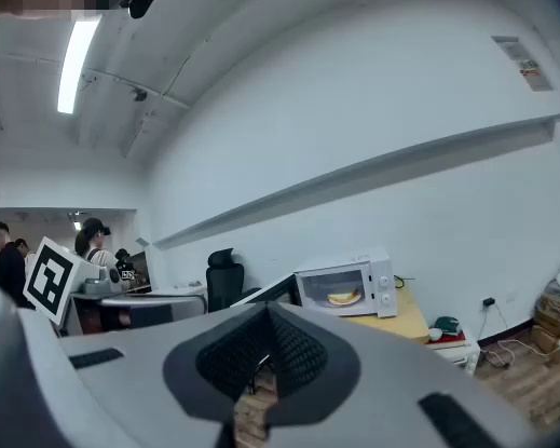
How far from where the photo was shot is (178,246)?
81.61 inches

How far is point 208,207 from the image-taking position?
1.53m

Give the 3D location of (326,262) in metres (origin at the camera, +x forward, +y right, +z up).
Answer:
(0.792, 0.231, -0.192)

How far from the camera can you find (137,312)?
10.5cm

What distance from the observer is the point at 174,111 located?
5.623 ft

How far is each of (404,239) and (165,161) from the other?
292.8 cm

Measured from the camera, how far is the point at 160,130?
1.91 m

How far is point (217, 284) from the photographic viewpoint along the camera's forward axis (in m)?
1.45

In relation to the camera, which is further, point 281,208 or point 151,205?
point 151,205

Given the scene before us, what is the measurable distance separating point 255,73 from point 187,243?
2133 mm

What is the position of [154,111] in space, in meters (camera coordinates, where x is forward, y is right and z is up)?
(1.566, -1.654, 1.526)

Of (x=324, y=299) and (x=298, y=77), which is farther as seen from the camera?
(x=298, y=77)

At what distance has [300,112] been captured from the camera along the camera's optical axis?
42.03 inches

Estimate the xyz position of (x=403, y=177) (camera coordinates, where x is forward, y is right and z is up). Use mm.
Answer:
(921, 806, 297)

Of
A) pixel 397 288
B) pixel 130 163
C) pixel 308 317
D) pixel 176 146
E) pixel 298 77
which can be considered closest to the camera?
pixel 308 317

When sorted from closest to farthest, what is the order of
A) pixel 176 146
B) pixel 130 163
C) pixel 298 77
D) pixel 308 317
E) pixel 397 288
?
1. pixel 308 317
2. pixel 397 288
3. pixel 298 77
4. pixel 176 146
5. pixel 130 163

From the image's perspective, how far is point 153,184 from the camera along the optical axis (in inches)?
87.81

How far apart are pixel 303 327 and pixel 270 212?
4.309 feet

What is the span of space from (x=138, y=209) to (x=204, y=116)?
2.01 meters

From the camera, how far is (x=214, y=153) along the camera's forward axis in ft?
4.87

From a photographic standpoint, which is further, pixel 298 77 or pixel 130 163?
pixel 130 163

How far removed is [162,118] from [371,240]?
2870 mm

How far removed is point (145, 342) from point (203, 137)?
200.4 centimetres
